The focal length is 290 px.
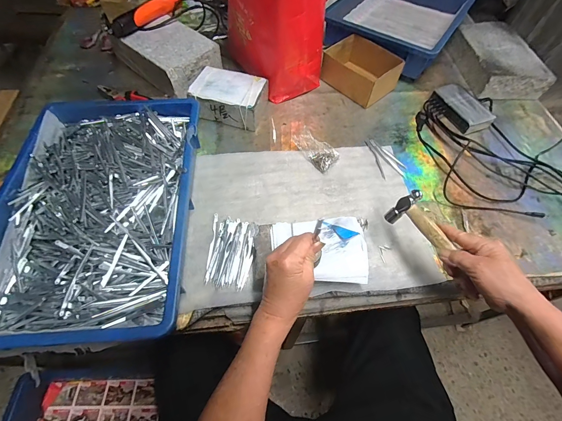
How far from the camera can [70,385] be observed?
581mm

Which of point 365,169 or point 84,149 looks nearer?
point 84,149

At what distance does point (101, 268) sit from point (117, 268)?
21mm

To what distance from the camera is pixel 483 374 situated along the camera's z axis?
83.7 cm

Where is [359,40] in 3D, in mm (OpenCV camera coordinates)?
(184, -397, 676)

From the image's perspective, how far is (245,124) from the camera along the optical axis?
0.597m

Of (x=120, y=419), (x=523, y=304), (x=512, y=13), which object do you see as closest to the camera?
(x=523, y=304)

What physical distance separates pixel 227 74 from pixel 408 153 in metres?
0.409

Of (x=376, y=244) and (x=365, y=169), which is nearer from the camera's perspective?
(x=376, y=244)

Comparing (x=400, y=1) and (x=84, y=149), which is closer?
(x=84, y=149)

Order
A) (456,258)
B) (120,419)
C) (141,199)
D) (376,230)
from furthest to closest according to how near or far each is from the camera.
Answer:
(120,419)
(376,230)
(141,199)
(456,258)

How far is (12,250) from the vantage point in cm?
41.6

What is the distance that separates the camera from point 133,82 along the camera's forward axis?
672 mm

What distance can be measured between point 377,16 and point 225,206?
2.451ft

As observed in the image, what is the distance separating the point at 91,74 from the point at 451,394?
1.255 meters

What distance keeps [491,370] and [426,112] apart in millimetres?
770

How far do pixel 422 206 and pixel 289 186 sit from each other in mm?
246

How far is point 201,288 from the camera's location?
436mm

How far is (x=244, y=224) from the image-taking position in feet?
1.611

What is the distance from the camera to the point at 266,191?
539 millimetres

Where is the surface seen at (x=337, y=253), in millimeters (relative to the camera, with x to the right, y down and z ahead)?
(85, 65, 433)

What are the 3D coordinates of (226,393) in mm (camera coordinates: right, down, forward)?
(-56, 187, 294)

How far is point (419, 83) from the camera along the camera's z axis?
2.364 feet
